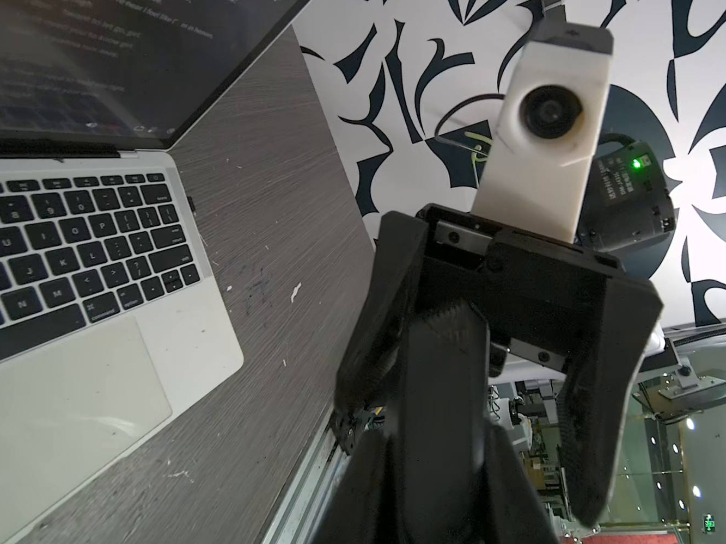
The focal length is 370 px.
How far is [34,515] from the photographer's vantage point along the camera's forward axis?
10.48 inches

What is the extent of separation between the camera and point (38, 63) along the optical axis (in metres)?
0.231

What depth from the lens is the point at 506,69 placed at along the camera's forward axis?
643 millimetres

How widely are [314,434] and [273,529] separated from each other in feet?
0.360

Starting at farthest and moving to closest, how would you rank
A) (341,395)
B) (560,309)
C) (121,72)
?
(121,72)
(560,309)
(341,395)

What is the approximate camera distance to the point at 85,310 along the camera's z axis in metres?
0.308

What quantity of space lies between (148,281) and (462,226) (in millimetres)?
292

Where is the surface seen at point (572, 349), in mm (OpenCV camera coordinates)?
(94, 33, 153)

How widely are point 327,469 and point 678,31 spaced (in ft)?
2.839

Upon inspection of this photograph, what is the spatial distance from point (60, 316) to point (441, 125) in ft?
2.123

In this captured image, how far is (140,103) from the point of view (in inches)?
11.97

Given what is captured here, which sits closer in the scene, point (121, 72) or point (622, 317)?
point (622, 317)

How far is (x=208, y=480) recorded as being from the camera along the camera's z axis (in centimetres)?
37.5

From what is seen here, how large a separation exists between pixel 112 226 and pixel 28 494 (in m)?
0.172

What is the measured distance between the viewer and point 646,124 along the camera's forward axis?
59.5 cm

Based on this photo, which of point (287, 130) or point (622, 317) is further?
point (287, 130)

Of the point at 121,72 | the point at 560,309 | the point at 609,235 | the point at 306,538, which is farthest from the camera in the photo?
the point at 121,72

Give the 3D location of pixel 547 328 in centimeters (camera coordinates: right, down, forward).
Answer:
(8.2, 2.3, 15.2)

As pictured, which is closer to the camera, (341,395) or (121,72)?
(341,395)

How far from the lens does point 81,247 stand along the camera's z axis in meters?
0.310

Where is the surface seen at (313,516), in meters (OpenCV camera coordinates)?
(-0.008, 0.041, 0.071)

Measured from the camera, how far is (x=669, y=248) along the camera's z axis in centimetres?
66.6

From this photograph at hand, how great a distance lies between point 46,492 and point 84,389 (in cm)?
5.7
